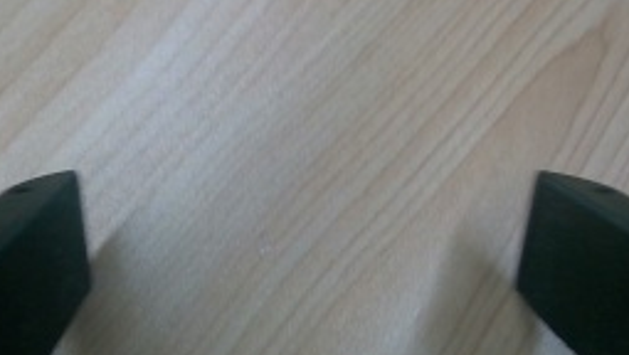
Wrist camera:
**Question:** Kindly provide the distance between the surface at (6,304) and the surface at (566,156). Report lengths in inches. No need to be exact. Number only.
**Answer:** 4

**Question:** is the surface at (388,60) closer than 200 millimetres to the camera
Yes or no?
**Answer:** yes

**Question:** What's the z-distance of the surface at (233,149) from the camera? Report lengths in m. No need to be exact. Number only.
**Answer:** 0.11

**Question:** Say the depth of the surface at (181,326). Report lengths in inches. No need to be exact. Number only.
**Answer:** 4

